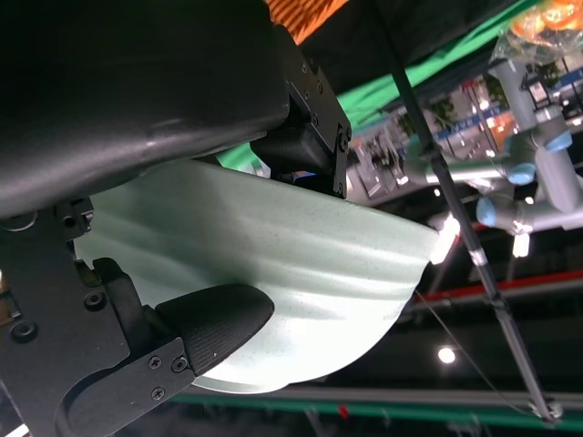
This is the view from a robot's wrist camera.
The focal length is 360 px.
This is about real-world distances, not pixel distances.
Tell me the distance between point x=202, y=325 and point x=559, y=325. about 431.0 cm
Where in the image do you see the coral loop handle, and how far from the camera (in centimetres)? no coral loop handle in view
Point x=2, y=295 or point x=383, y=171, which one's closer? point x=2, y=295
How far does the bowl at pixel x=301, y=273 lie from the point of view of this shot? about 11.2 cm
